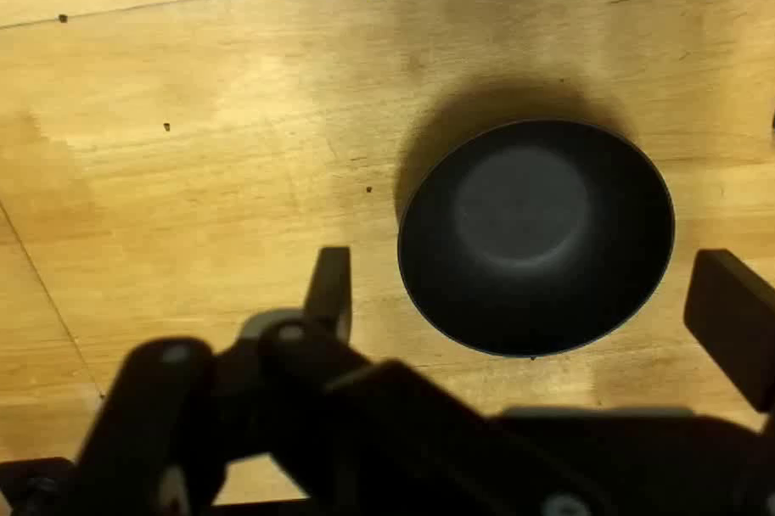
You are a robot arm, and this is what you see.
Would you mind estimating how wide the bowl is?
17.3 cm
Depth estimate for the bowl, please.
44.5 cm
